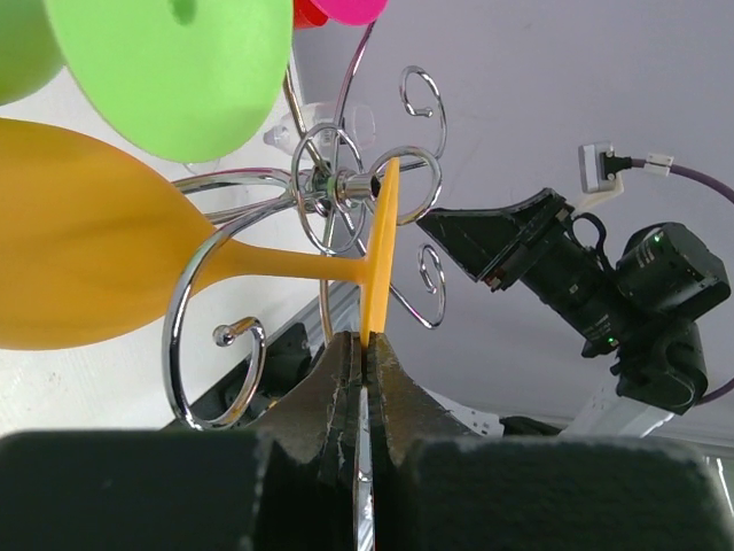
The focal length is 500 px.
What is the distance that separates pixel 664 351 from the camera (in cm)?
42.7

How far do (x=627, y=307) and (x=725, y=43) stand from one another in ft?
1.265

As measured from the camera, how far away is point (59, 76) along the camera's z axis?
0.438 metres

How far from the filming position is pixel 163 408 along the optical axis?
0.538 meters

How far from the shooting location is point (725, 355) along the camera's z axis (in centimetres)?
72.1

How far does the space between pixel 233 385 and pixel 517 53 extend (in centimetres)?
58.3

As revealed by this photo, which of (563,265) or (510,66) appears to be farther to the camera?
(510,66)

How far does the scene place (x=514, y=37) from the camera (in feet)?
2.194

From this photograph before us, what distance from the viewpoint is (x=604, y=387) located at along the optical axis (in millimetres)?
499

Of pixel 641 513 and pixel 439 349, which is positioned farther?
pixel 439 349

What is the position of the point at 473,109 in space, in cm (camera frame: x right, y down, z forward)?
(15.6, -24.3, 73.1)

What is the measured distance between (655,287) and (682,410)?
0.130 metres

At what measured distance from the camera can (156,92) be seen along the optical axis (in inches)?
4.52

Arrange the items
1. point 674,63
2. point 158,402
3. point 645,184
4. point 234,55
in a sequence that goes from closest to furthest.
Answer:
point 234,55 → point 158,402 → point 674,63 → point 645,184

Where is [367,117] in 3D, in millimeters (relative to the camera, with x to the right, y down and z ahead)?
(1, -254, 806)

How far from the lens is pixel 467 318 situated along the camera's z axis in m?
0.880

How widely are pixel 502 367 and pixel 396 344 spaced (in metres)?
0.208
